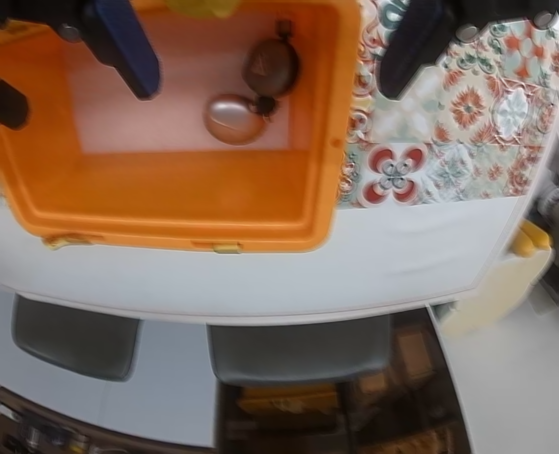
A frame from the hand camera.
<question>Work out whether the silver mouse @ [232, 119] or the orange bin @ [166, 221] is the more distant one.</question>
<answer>silver mouse</answer>
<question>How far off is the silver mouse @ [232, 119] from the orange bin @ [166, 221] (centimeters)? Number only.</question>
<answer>11.7</answer>
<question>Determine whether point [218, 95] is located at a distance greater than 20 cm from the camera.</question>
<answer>yep</answer>
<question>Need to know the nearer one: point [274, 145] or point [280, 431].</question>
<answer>point [274, 145]</answer>
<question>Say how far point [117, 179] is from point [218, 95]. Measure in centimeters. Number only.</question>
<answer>13.4</answer>
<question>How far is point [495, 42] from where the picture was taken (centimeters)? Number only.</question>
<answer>25.3</answer>
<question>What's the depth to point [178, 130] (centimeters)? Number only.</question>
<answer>30.8</answer>
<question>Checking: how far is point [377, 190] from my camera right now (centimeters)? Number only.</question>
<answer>39.3</answer>
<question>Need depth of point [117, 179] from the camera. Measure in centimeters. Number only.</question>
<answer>27.6</answer>
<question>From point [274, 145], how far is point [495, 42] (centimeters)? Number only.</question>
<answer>31.0</answer>
